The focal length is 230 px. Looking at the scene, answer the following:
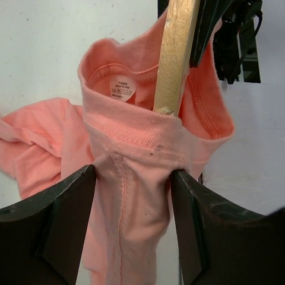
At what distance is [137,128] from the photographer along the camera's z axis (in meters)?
0.12

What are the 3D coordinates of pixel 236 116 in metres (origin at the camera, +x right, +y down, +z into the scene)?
(0.178, -0.049, 0.439)

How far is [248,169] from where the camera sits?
0.41 metres

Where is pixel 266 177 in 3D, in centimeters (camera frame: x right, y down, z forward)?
(22.0, 6.3, 41.2)

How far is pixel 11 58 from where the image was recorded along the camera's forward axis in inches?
17.56

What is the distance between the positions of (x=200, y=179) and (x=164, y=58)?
32.4 centimetres

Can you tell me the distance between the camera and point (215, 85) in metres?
0.16

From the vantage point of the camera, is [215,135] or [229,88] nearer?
[215,135]

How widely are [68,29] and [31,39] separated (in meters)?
0.08

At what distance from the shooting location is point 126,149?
0.402 feet

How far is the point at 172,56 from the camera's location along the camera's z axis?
11.0cm

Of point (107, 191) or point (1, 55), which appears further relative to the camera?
point (1, 55)

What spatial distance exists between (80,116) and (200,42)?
308 mm

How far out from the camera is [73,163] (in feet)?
1.22

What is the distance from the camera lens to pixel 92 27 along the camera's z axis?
472 millimetres

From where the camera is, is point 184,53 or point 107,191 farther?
point 107,191
